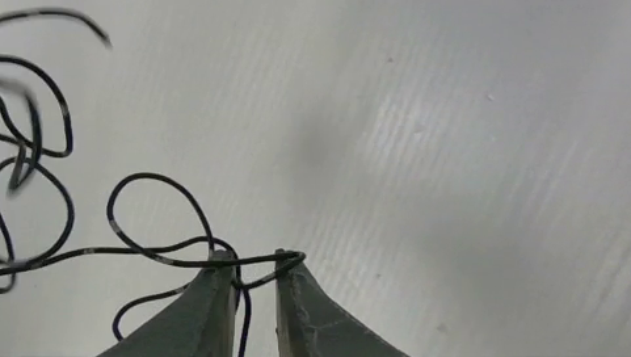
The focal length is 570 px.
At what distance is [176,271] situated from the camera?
0.772 ft

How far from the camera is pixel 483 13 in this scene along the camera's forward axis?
18.3 centimetres

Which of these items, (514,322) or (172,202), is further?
(172,202)

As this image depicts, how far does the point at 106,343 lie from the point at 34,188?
0.084 metres

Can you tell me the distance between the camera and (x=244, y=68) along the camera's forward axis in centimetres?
21.6

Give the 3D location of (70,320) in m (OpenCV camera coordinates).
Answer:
(-0.119, 0.069, 0.263)

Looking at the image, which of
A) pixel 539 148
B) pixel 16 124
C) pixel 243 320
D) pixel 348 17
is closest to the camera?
pixel 539 148

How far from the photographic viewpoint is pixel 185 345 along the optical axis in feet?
0.269

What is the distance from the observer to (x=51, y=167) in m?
0.260

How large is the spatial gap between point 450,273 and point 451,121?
0.050 m

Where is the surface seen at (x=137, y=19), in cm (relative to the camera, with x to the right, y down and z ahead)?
(-7.6, -6.7, 23.5)

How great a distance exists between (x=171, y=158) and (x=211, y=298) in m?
0.138

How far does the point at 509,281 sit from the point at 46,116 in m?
0.213

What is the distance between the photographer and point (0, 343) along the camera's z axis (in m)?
0.285

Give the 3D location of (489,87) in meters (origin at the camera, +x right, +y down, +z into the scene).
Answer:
(0.054, -0.028, 0.183)

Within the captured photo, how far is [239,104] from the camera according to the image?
21.8 centimetres

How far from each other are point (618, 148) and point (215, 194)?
0.453 feet

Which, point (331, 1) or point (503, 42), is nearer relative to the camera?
point (503, 42)

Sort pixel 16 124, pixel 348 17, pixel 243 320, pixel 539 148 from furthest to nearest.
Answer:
pixel 16 124, pixel 243 320, pixel 348 17, pixel 539 148

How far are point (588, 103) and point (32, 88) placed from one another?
23.4cm

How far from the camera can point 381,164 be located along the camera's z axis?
0.198 m

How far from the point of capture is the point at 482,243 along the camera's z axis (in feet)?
0.613
